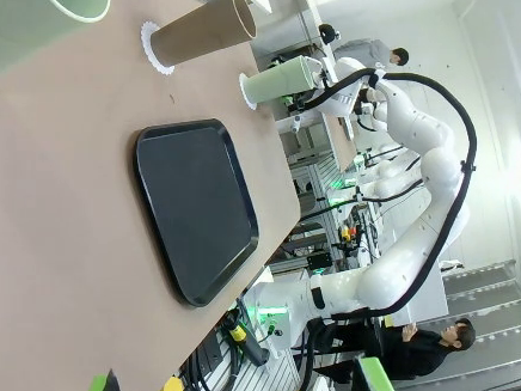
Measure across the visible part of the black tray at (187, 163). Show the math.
Physical span ~ 26.1 cm
Opposite edges: (173, 125), (224, 283)
Apparent span = sqrt((224 - 173)**2 + (283 - 125)**2) = 166 px
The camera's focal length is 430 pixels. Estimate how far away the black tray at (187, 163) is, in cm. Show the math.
Depth = focal length * physical span / apparent span = 430 * 26.1 / 166 = 67.6 cm
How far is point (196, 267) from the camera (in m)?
0.637
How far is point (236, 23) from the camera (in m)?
0.591
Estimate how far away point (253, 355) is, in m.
0.997
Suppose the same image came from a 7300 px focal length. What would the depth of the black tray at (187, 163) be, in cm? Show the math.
Depth = focal length * physical span / apparent span = 7300 * 26.1 / 166 = 1147.8 cm
